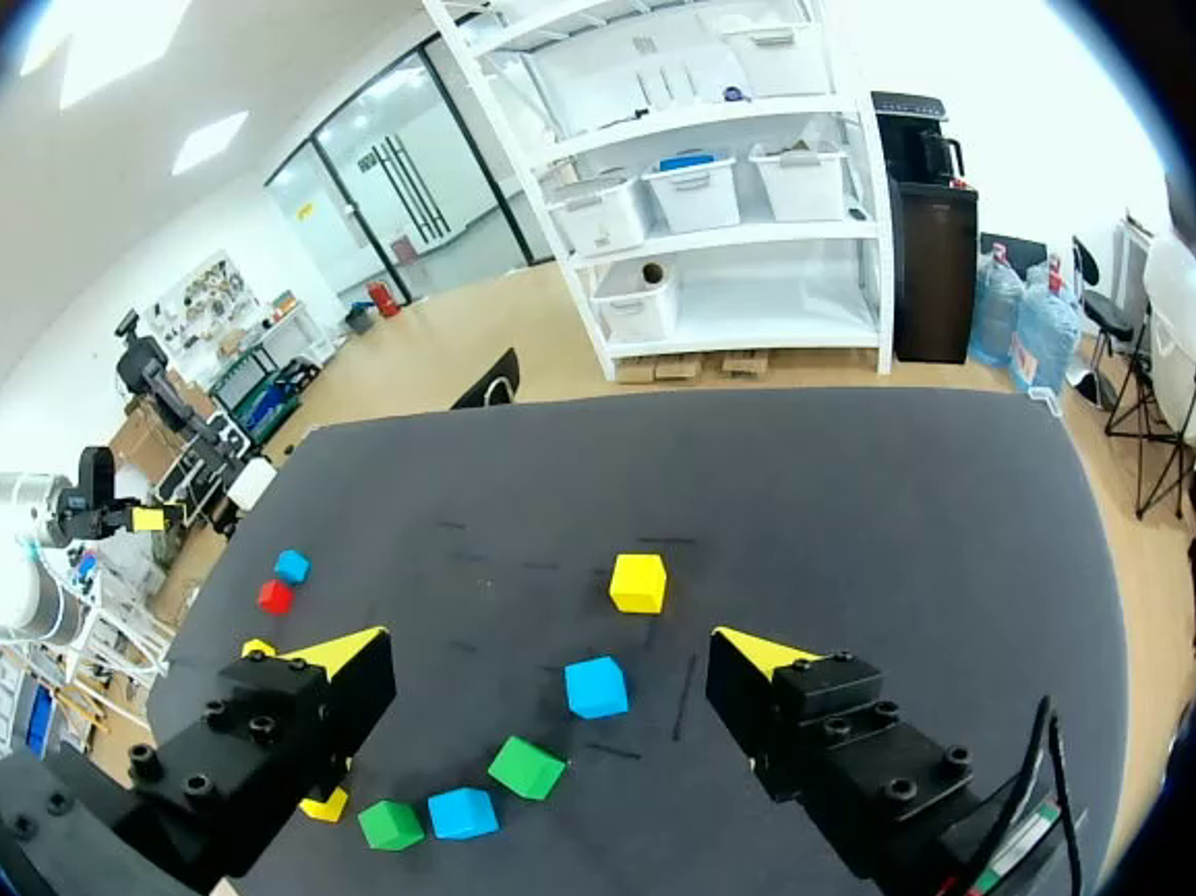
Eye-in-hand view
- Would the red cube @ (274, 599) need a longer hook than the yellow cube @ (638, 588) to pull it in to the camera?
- yes
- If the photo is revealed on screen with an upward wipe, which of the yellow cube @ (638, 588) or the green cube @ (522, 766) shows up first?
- the green cube
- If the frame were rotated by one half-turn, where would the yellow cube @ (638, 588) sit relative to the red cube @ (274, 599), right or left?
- left
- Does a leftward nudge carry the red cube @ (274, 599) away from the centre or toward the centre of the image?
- away from the centre
